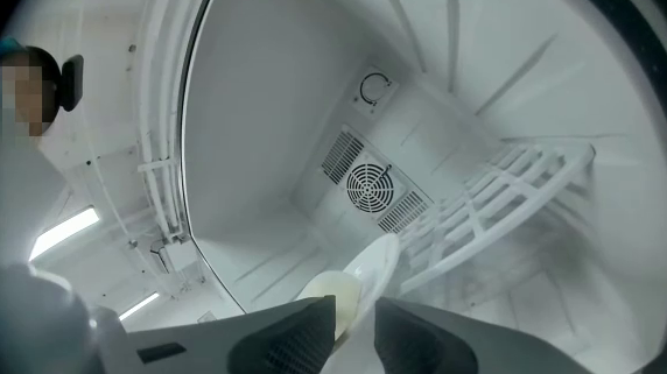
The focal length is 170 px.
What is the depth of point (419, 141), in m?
0.22
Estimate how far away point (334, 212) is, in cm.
33.7
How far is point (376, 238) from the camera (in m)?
0.31
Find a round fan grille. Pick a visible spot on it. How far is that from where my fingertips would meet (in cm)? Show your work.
Where the fingertips would meet: at (346, 292), depth ≈ 10.7 cm
Round fan grille: at (369, 185), depth ≈ 27.0 cm
Forward = object depth - fingertip depth = 27.0 - 10.7 = 16.3 cm
Right of the fingertips ≈ 2.5 cm
Down from the fingertips ≈ -9.1 cm
Total distance = √(forward² + right² + down²) = √(16.3² + 2.5² + (-9.1)²) = 18.8 cm
